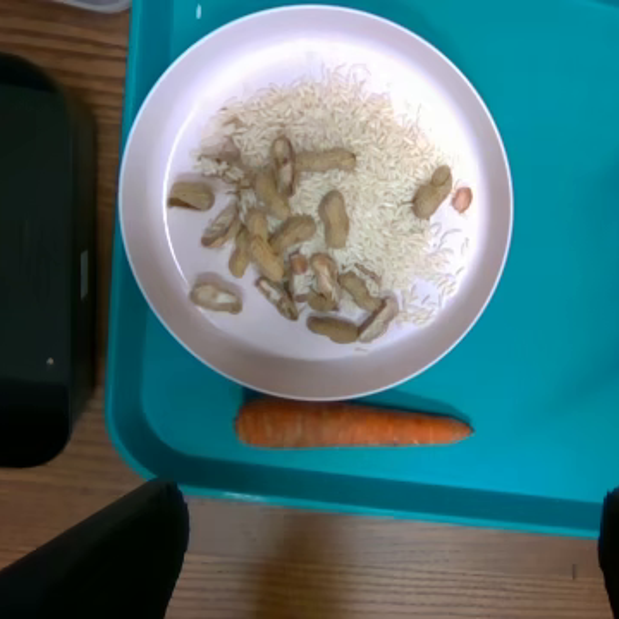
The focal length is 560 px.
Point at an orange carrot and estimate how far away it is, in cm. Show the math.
Location: (281, 423)
Endpoints: (236, 423), (465, 423)
Size in pixels = 465 - 236 = 229 px
Physical size ~ 12.4 cm
Distance = focal length * physical size / size in pixels = 560 * 12.4 / 229 = 30.3 cm
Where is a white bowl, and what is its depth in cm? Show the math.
Location: (288, 42)
Endpoints: (119, 202), (511, 202)
Size in pixels = 511 - 119 = 392 px
Physical size ~ 18.5 cm
Distance = focal length * physical size / size in pixels = 560 * 18.5 / 392 = 26.4 cm
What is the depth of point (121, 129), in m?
0.270
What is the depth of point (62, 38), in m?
0.257
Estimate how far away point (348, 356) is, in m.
0.301
